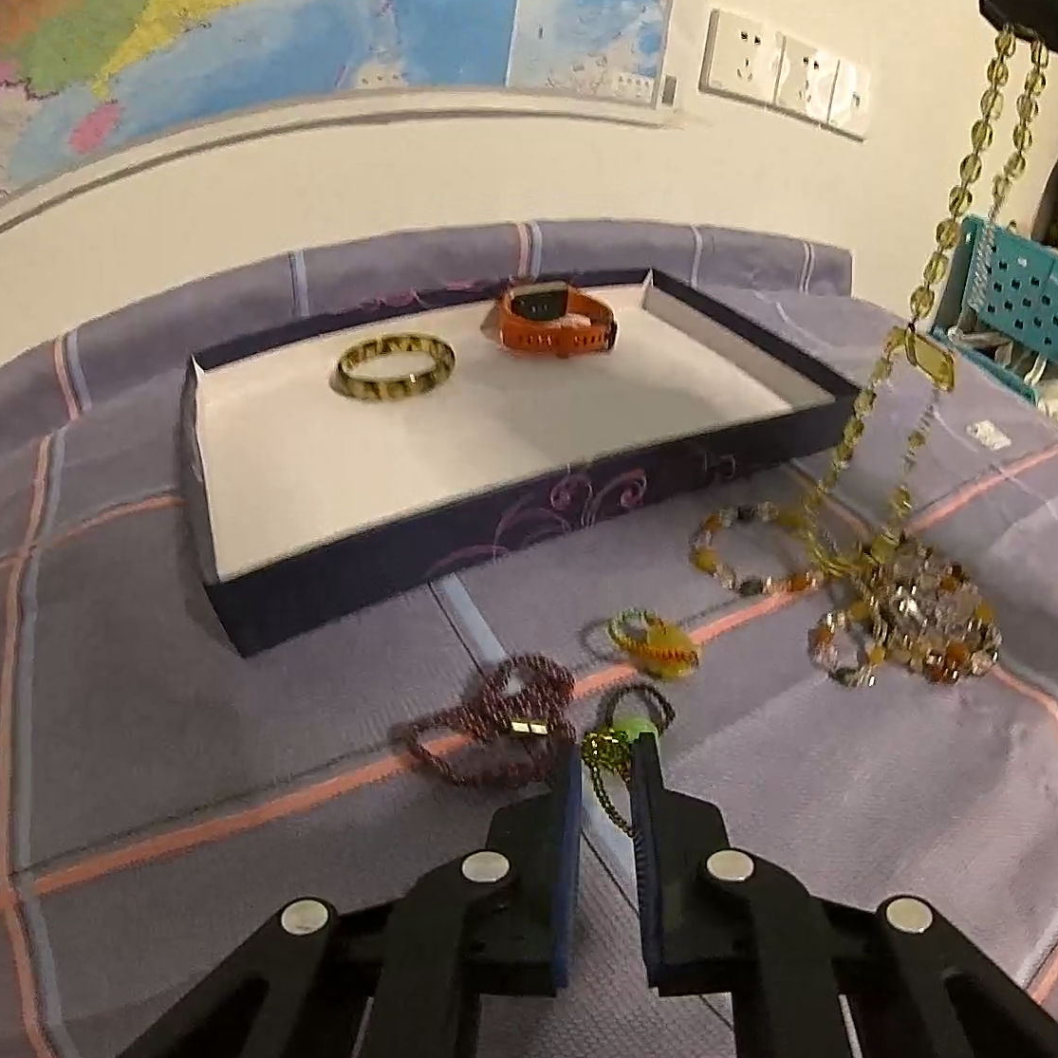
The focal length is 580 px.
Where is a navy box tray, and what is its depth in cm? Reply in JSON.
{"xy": [503, 525], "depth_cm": 18.3}
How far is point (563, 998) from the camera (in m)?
0.108
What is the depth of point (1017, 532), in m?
0.255
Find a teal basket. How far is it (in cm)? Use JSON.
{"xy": [1025, 306], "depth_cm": 61.5}
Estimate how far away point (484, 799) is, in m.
0.138
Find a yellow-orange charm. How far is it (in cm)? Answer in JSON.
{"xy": [655, 640], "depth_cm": 17.0}
